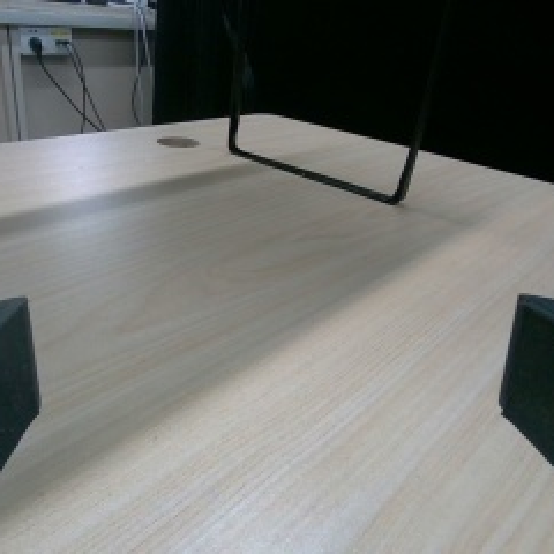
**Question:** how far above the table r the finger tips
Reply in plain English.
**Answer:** The tips are 0.078 metres up.

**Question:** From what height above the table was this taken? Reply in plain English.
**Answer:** The camera is at 0.137 metres.

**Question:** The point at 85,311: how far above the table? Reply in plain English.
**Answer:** Its height is 0.000 metres.

